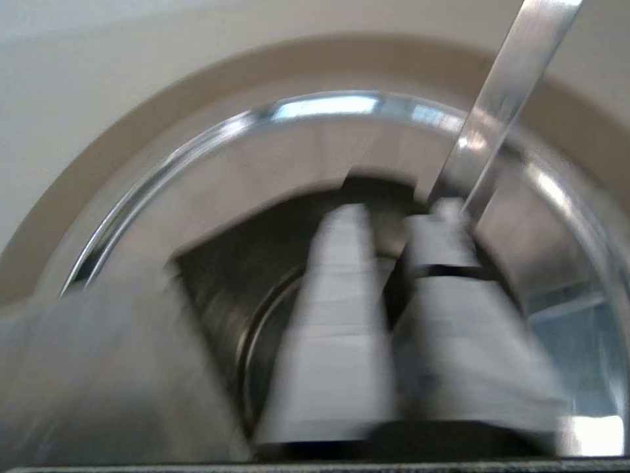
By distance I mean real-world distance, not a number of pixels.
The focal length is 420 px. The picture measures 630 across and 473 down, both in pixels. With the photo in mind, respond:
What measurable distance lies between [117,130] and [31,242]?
0.207 feet

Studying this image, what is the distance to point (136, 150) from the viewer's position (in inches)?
8.06

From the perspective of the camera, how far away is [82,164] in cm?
20.8

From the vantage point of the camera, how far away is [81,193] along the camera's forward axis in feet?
0.663

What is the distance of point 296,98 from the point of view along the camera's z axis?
0.201m

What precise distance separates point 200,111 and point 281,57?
47 mm

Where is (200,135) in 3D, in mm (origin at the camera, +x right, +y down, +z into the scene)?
(-52, -47, 202)

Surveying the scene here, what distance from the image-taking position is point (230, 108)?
205 mm

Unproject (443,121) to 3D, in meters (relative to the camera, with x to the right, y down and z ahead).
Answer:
(0.058, -0.052, 0.184)

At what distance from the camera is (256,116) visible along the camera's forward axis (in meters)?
0.202

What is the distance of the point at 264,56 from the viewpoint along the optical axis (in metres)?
0.212

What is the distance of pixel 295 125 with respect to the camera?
19.9 cm

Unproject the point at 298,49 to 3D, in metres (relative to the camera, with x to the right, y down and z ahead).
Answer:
(-0.008, -0.092, 0.210)

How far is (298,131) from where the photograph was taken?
19.8cm

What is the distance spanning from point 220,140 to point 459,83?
113 mm
